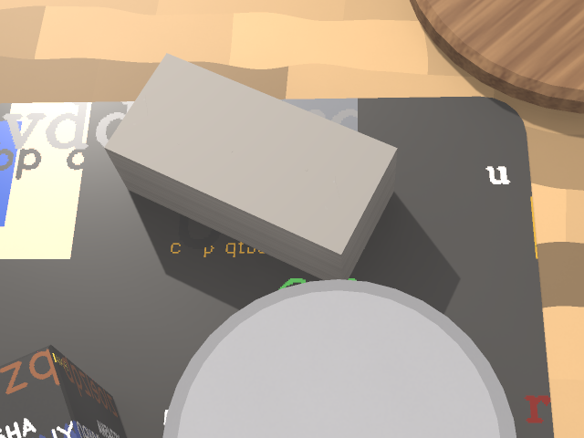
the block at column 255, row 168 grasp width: 5.2 cm
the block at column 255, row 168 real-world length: 9.5 cm
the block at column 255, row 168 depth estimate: 29.2 cm
